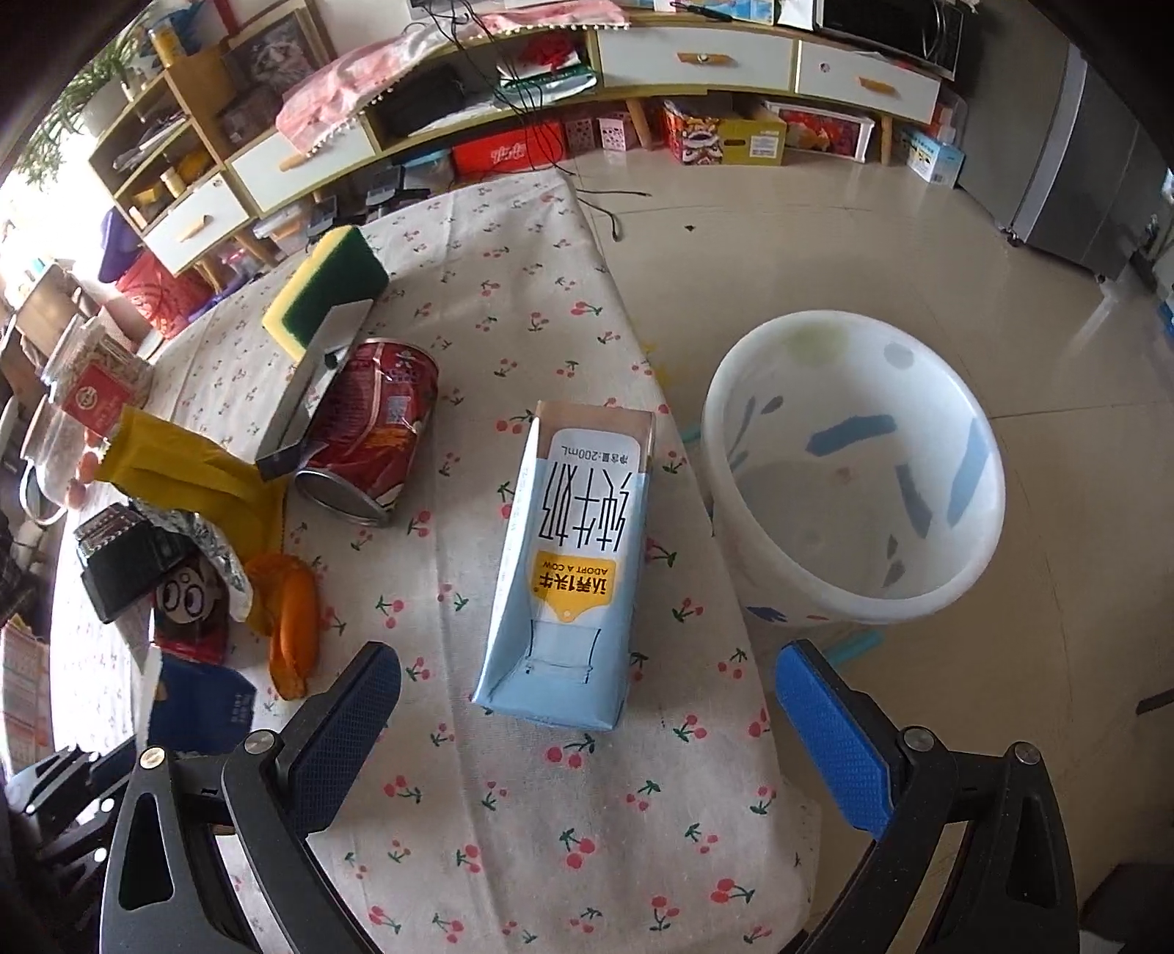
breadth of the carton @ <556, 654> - 0.05m.
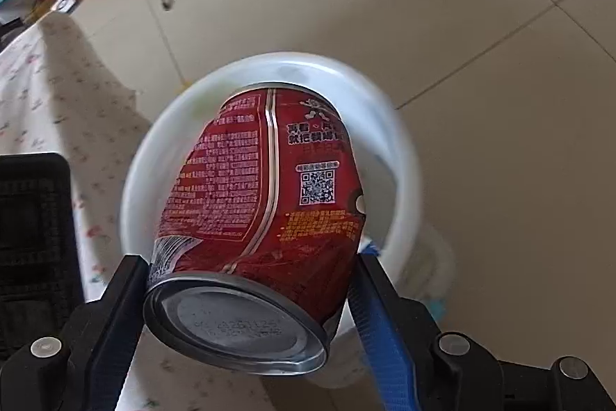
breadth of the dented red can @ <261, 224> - 0.05m.
